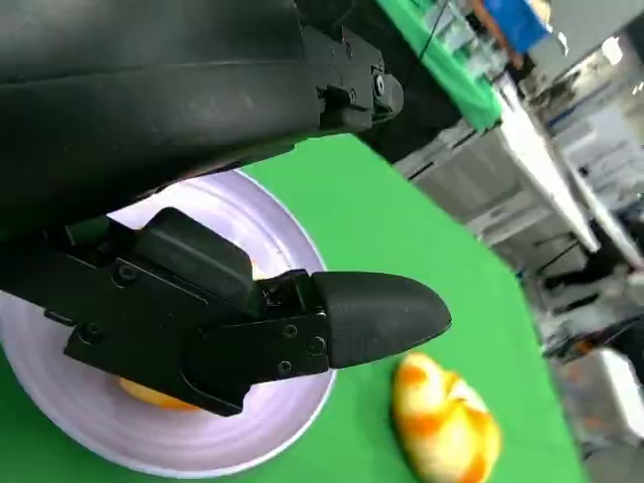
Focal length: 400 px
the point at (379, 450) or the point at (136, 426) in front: The point at (136, 426)
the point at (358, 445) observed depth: 27 centimetres
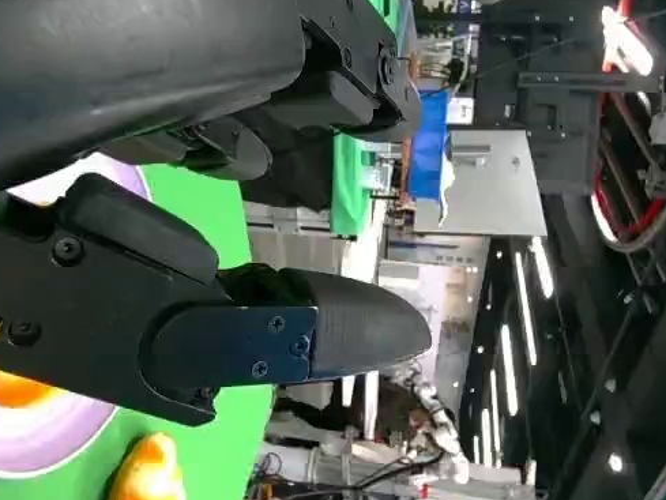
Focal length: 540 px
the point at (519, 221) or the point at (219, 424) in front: The point at (219, 424)
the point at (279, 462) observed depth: 268 centimetres
